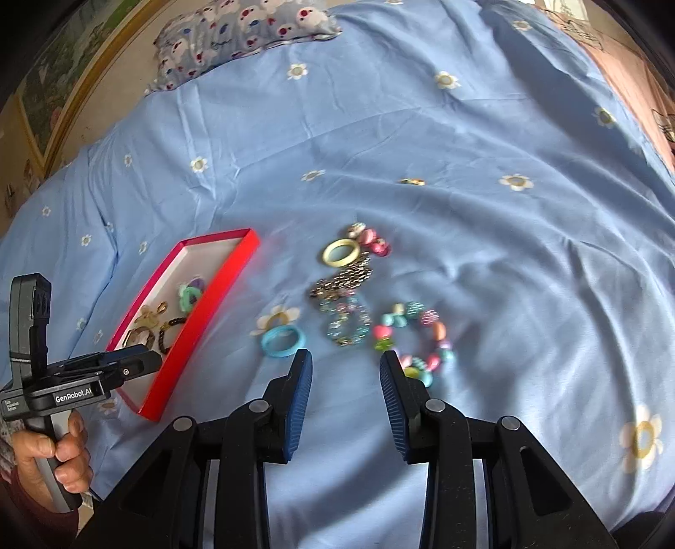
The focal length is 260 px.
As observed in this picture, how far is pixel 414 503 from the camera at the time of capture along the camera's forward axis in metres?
0.100

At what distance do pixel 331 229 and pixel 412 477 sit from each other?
26.5cm

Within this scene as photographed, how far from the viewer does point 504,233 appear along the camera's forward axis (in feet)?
0.657

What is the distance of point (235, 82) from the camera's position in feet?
1.442

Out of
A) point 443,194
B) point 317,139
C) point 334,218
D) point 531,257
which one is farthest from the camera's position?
point 317,139

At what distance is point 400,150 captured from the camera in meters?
0.388

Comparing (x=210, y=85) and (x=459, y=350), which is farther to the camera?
(x=210, y=85)

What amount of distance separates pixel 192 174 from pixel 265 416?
2.175 ft

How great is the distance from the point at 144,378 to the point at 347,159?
18.55 inches

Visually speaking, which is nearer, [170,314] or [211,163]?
[170,314]

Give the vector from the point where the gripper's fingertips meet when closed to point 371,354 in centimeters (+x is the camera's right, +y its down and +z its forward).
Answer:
(1.9, 0.9, 5.2)

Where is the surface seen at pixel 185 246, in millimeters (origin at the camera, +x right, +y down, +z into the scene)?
(-309, -84, 437)

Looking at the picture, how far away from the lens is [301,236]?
12.65 inches

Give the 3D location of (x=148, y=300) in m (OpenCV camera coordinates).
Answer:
(-0.348, 0.018, 0.370)

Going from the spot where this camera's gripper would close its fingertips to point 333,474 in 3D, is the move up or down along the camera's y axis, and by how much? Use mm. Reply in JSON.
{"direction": "down", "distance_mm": 73}

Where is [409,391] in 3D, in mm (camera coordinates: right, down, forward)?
(24, 38, 89)

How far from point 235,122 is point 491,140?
0.553 metres

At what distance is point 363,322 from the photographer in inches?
8.01

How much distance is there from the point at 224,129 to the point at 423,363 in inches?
25.63

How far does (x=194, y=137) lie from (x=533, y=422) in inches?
30.68

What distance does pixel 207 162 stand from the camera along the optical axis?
52.0 cm

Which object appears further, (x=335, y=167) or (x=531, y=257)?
(x=335, y=167)

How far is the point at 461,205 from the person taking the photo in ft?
0.766

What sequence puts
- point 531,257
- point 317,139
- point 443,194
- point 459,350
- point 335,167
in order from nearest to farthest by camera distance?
1. point 459,350
2. point 531,257
3. point 443,194
4. point 335,167
5. point 317,139

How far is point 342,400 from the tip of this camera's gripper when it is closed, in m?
0.050

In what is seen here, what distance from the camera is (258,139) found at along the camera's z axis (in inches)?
19.72

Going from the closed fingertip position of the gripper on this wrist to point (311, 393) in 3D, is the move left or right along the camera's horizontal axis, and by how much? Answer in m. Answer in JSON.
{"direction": "left", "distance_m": 0.023}
